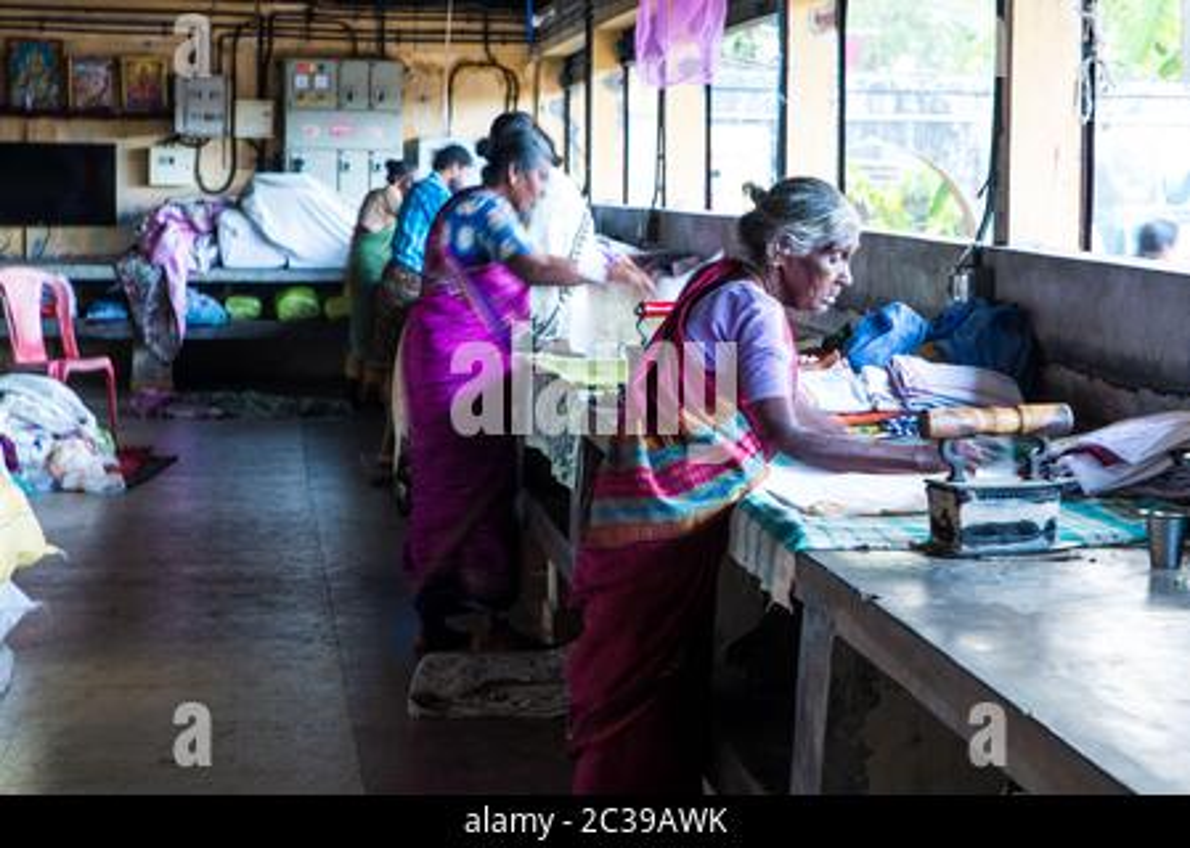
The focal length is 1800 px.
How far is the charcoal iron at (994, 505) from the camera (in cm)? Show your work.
Opposite edges: (925, 490), (1063, 490)
True size across the view: about 23.2 cm
Apparent size = 1063 - 925 = 138 px
Depth = focal length * true size / apparent size = 1800 * 23.2 / 138 = 302.6 cm
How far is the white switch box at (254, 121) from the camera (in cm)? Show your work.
Opposite edges: (254, 98), (254, 139)
True size across the view: about 29.3 cm
Apparent size = 139 - 98 = 41 px
Depth = focal length * true size / apparent size = 1800 * 29.3 / 41 = 1286.3 cm
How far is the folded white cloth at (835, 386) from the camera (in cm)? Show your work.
Opposite edges: (799, 386), (864, 386)
True size across the view: about 16.0 cm
Apparent size = 864 - 799 = 65 px
Depth = focal length * true size / apparent size = 1800 * 16.0 / 65 = 443.1 cm
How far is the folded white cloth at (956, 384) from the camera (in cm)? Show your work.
Opposite edges: (890, 381), (1016, 382)
True size across the view: about 31.3 cm
Apparent size = sqrt((1016 - 890)^2 + (382 - 381)^2) = 126 px
Depth = focal length * true size / apparent size = 1800 * 31.3 / 126 = 447.1 cm
